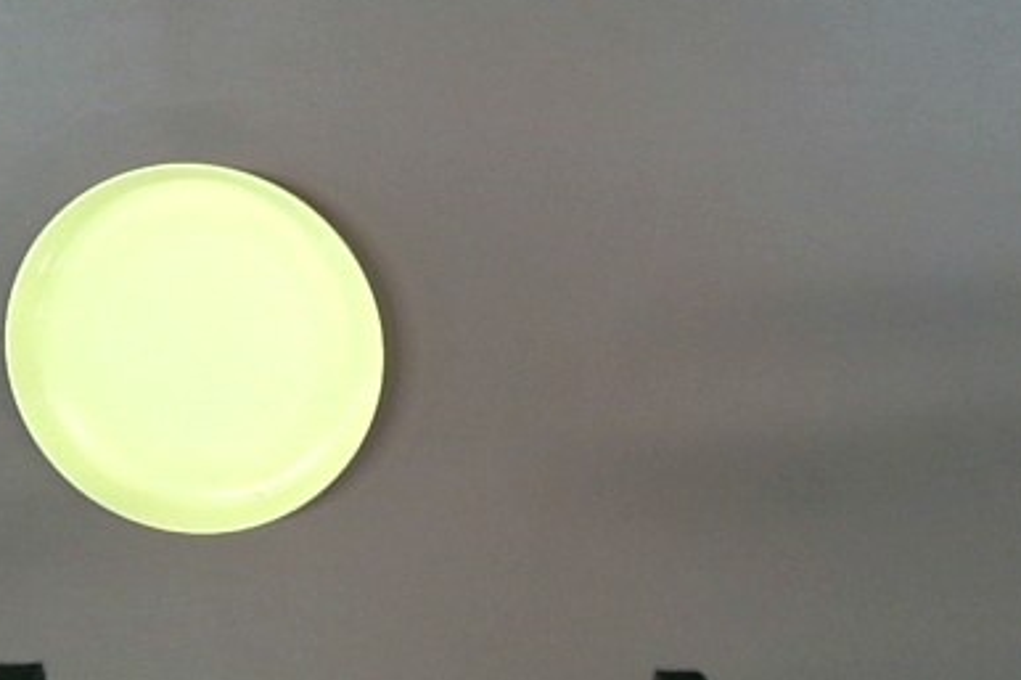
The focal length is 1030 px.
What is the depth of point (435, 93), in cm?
49.2
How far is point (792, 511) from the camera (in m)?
0.526
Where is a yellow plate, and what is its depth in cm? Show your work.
Location: (191, 313)
Edge pixels: (6, 347), (382, 347)
Size in the image = 382 - 6 = 376 px
Physical size ≈ 18.7 cm
Depth = focal length * physical size / size in the image = 1030 * 18.7 / 376 = 51.2 cm
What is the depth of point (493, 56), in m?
0.488
